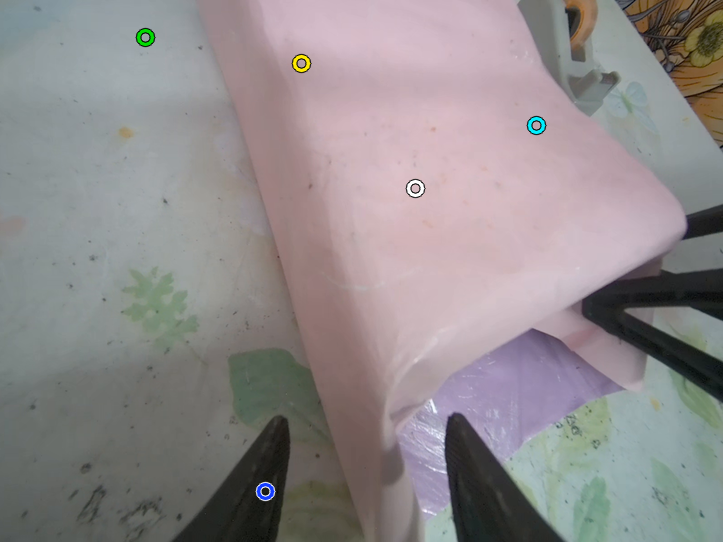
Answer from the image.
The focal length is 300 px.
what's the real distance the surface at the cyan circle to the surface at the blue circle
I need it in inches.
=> Just about 5.8 inches.
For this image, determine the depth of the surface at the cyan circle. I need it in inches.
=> Looks like 4.7 inches.
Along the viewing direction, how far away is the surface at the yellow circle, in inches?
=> Its depth is about 3.9 inches.
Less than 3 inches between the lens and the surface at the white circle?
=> nope
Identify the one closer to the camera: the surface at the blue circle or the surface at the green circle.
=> The surface at the blue circle sits closer.
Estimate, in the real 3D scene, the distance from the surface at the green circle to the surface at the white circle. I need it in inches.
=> approx 7.3 inches
